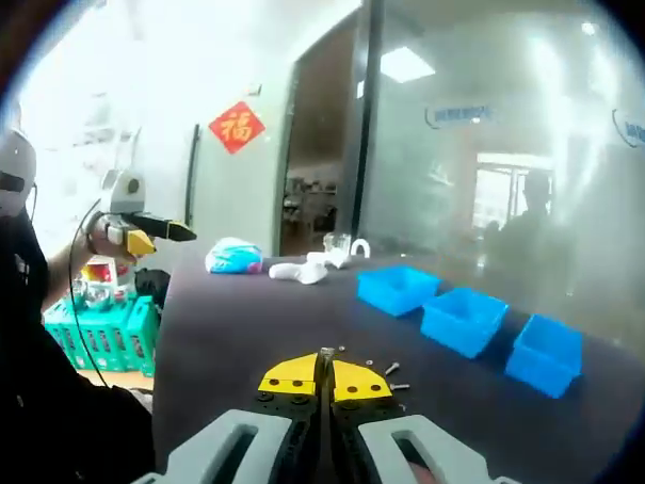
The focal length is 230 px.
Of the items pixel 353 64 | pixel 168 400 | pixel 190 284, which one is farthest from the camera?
pixel 353 64

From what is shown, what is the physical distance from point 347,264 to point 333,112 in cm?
96.7

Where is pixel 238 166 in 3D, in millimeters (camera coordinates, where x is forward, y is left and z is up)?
(1548, 631, 566)

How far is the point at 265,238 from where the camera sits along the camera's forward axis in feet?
5.737

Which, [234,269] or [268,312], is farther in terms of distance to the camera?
[234,269]

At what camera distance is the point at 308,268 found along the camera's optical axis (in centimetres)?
51.7

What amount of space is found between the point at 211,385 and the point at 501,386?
0.342 meters

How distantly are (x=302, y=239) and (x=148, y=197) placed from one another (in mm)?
1263

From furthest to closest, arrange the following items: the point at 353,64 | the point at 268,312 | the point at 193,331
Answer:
the point at 353,64 → the point at 268,312 → the point at 193,331

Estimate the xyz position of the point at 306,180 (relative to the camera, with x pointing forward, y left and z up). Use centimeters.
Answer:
(150.0, 11.0, 41.8)

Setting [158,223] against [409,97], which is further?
[409,97]

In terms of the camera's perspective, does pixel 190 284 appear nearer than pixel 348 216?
Yes

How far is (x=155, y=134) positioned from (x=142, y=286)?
1.106m

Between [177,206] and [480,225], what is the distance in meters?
1.770

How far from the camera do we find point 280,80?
149.7 centimetres

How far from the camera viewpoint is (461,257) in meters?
0.561

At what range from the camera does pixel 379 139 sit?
2.705 ft

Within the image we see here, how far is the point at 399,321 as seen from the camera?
357mm

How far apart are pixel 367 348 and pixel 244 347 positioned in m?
0.164

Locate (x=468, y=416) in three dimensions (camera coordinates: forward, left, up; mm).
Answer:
(141, -148, -177)

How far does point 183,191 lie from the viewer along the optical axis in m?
1.415

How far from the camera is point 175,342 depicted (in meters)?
0.231

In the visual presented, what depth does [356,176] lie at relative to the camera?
0.879 metres
